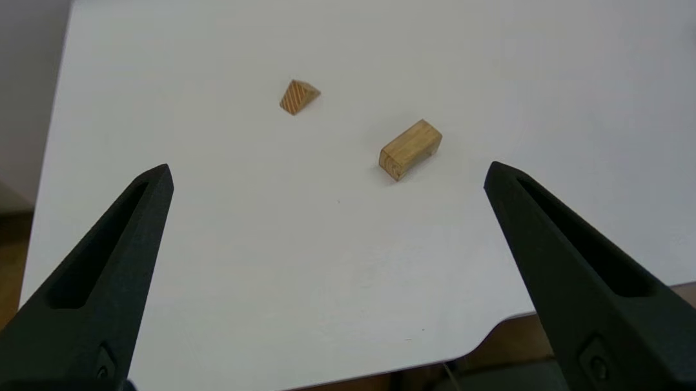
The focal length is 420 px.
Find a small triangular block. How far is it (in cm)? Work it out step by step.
Pixel: (299, 93)
Endpoints: (288, 111), (308, 83)
Size in pixels = √((308 − 288)² + (111 − 83)²) = 34 px
Actual size ≈ 3.9 cm
Depth = focal length × actual size / size in pixels = 420 × 3.9 / 34 = 48.2 cm
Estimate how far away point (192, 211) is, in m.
0.427
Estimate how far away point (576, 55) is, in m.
0.507
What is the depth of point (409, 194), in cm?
42.4
